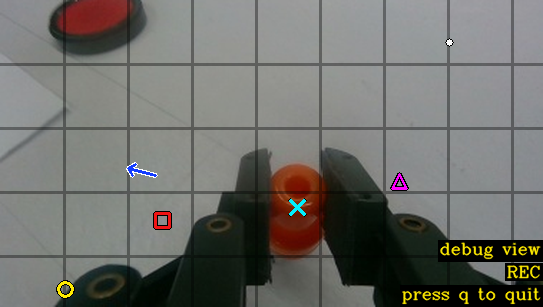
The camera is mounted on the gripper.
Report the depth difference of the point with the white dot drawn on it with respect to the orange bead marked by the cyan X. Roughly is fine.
5 inches
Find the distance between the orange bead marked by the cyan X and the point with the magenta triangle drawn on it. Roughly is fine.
3 inches
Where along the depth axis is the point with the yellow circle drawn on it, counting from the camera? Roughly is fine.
5 inches
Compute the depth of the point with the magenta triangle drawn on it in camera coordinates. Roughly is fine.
6 inches
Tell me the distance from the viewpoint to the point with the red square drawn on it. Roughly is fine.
6 inches
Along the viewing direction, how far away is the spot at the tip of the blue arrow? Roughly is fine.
6 inches
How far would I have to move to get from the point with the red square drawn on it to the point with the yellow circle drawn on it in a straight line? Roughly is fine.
2 inches
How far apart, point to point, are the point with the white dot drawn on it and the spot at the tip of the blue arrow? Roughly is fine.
9 inches
